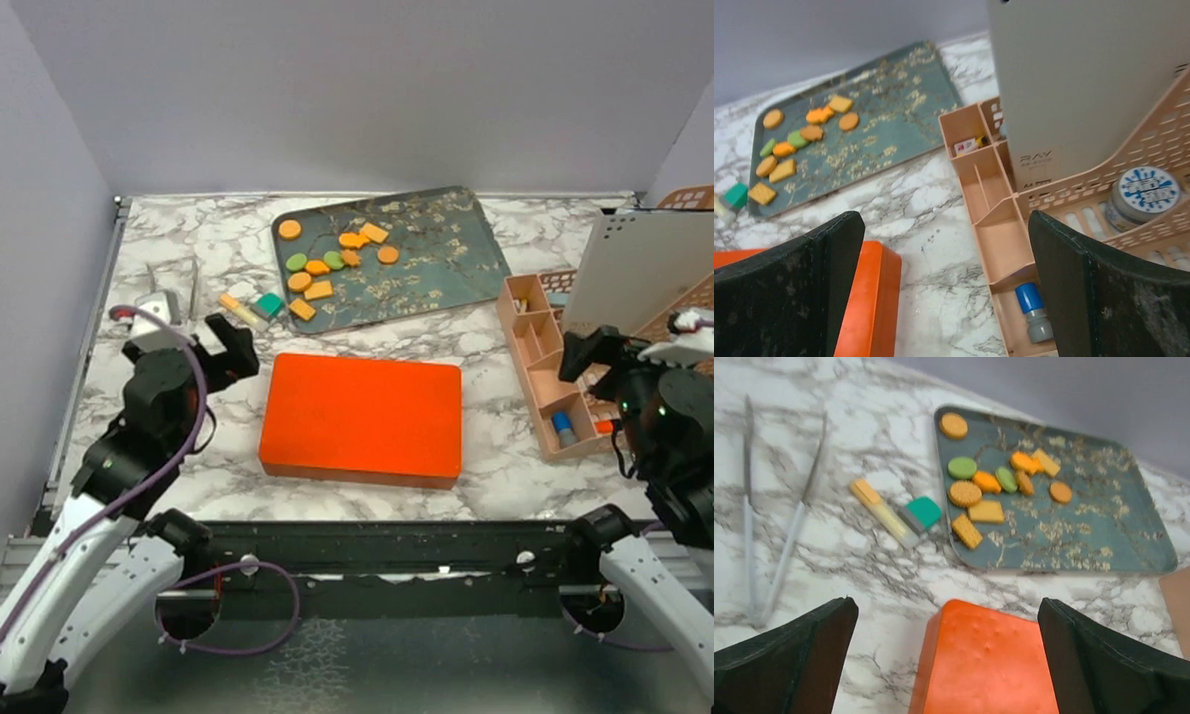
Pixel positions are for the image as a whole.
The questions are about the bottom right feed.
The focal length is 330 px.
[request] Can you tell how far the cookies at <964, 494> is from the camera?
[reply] Roughly 48.7 cm
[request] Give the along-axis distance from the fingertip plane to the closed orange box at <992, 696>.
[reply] Roughly 2.9 cm
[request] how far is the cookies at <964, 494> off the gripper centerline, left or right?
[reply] Right: 1.2 cm
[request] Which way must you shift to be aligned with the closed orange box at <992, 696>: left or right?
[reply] Right
